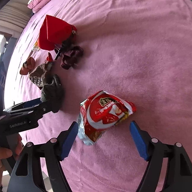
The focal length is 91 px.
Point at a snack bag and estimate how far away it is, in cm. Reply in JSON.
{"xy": [104, 115], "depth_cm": 11.9}
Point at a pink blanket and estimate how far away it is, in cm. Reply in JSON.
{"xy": [156, 66], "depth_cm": 12.3}
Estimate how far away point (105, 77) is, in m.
0.153
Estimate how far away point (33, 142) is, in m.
0.268
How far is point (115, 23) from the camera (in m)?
0.147
